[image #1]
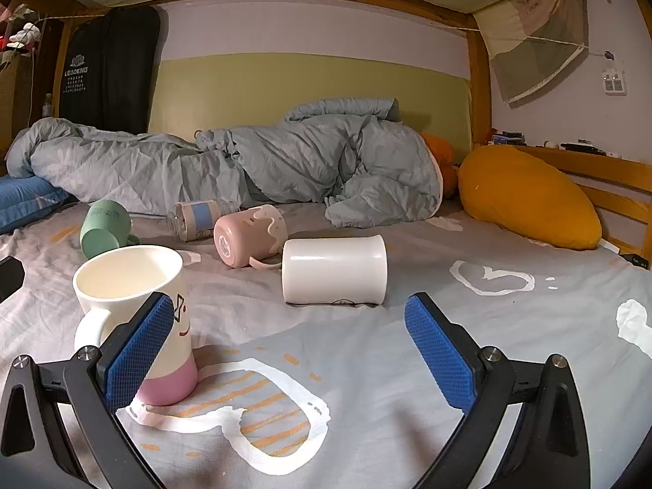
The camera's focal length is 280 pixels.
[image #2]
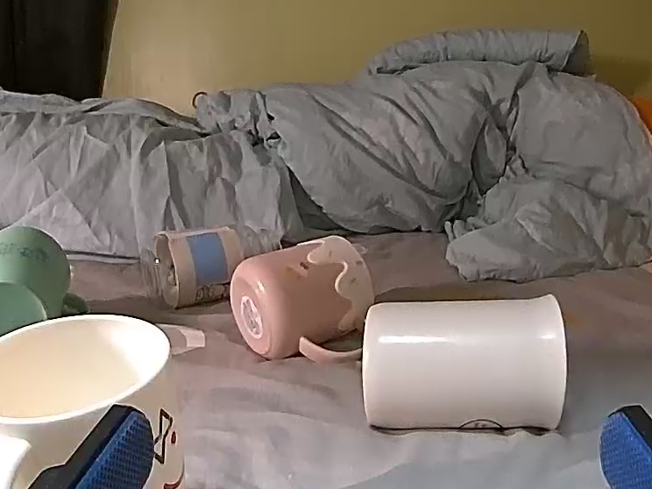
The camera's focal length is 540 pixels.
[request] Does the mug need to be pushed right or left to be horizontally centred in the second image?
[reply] right
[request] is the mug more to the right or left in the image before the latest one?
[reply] left
